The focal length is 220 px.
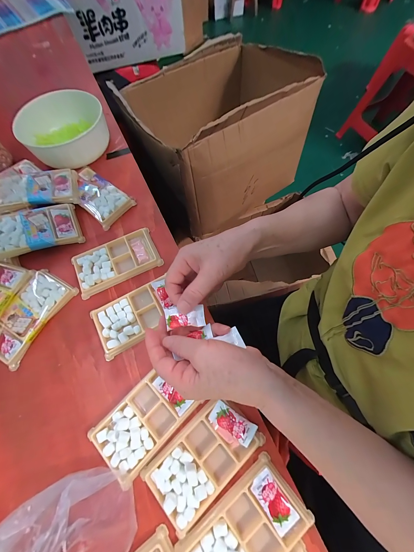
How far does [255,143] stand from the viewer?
613 mm

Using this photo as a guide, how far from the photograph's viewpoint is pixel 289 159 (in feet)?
2.370

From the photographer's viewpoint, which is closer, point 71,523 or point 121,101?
point 71,523

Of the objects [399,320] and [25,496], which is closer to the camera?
[399,320]

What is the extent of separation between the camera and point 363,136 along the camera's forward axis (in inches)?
53.28

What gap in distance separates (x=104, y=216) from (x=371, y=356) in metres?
0.443

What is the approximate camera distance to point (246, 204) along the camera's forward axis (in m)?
0.744

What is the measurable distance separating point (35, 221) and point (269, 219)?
0.377 metres

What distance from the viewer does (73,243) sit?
392 mm

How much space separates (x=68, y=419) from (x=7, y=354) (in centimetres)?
13.1

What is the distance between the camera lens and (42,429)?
29.1cm

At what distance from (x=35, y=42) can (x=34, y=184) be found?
0.600 m

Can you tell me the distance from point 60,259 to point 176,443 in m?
0.340

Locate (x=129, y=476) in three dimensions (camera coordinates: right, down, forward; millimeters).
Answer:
(-92, 237, 263)

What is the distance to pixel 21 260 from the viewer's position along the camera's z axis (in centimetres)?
37.5

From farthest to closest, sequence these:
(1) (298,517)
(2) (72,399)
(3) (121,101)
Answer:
(3) (121,101), (2) (72,399), (1) (298,517)

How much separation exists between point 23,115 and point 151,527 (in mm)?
695

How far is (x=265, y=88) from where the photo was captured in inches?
37.27

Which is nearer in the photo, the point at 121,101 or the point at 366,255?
the point at 366,255

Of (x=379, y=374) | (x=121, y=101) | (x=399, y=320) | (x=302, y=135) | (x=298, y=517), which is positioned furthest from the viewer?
(x=302, y=135)

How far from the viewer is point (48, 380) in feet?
1.027

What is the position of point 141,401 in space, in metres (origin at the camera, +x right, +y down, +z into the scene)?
(-0.088, 0.169, 0.299)

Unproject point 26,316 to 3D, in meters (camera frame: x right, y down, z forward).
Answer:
(-0.271, 0.061, 0.333)
